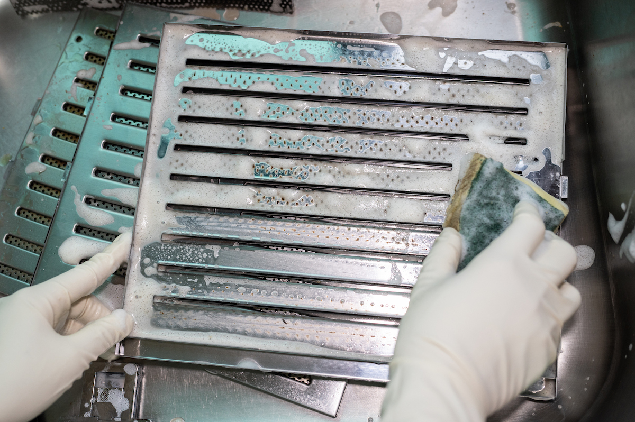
the green sponge located at 494,204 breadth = 6.8 centimetres
the green sponge located at 494,204 depth value = 43.6 centimetres
